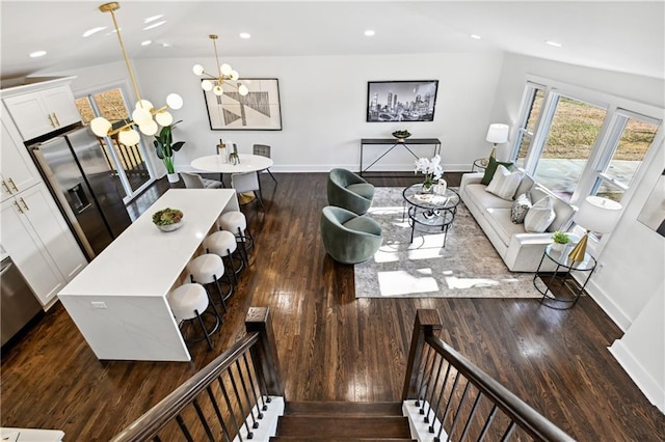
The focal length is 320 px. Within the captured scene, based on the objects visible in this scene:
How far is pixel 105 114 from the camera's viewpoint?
5.75 metres

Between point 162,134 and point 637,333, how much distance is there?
25.0 feet

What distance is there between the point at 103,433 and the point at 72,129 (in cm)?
353

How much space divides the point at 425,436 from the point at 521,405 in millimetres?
1184

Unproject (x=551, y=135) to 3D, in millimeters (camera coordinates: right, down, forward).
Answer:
(3428, -1343, 4977)

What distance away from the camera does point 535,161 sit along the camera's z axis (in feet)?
17.4

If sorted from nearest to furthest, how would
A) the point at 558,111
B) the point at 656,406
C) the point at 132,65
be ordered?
the point at 656,406, the point at 558,111, the point at 132,65

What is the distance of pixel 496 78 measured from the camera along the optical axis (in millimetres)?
6230

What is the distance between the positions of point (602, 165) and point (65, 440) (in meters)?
6.07

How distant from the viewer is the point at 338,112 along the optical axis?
263 inches

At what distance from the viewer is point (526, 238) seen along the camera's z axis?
400cm

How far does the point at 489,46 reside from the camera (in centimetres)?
548

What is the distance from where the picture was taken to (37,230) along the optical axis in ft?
11.5

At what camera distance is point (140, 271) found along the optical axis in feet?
9.47

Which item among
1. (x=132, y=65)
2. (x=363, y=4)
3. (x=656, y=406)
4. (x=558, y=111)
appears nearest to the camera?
(x=656, y=406)

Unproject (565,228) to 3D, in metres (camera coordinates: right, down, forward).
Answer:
(3.05, 0.10, 4.15)

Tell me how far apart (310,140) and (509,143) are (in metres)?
3.97

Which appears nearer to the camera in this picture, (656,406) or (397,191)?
(656,406)

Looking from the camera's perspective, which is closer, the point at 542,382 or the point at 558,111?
the point at 542,382

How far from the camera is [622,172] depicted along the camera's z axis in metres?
3.69

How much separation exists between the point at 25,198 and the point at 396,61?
603 cm

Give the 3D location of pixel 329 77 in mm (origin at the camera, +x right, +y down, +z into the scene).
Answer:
(-52, -2875, 6344)
